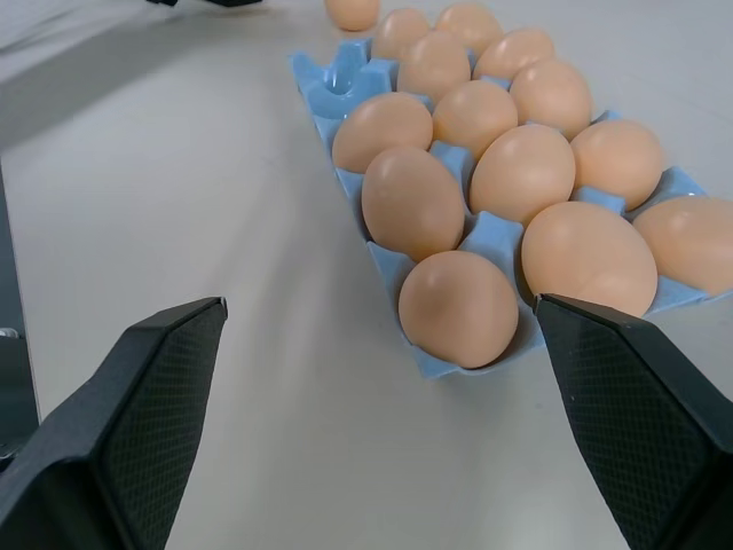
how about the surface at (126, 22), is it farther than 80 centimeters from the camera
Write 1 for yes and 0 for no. 0
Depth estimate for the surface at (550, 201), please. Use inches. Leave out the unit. 6.9
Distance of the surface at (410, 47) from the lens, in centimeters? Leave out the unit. 25.1
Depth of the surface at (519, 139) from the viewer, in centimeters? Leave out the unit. 18.3
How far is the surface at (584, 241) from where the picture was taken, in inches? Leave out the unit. 6.1
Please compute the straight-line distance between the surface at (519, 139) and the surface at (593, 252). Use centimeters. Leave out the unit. 5.8
